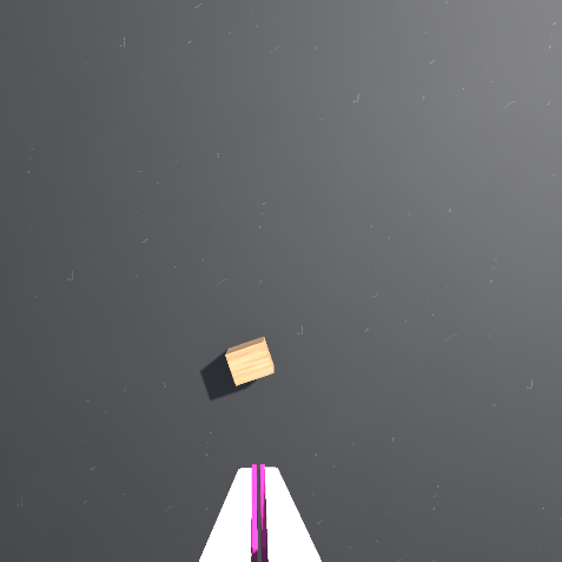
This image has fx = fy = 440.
[request] Calculate the tool-frame translation, excluding approach, that aligns the gripper with pixel (132, 92).
(A) 11.0 centimeters to the left, 13.2 centimeters down
(B) 11.0 centimeters to the right, 13.2 centimeters down
(C) 11.0 centimeters to the left, 13.2 centimeters up
(D) 11.0 centimeters to the right, 13.2 centimeters up
[reply] (C) 11.0 centimeters to the left, 13.2 centimeters up
[request] wrist view, how much up or down to line the jaws with pixel (203, 541)?
(A) 27.3 centimeters down
(B) 27.3 centimeters up
[reply] (A) 27.3 centimeters down
[request] How far does the block sit from the gripper fingertips?
(A) 27.5 centimeters
(B) 12.9 centimeters
[reply] (A) 27.5 centimeters
[request] Fingertips to pixel (52, 290), what's the distance?
(A) 61.8 centimeters
(B) 104.4 centimeters
(C) 36.6 centimeters
(D) 21.6 centimeters
[reply] (C) 36.6 centimeters
[request] Does the end effector have to travel left to line up with pixel (203, 541)?
(A) Yes
(B) No
[reply] (A) Yes
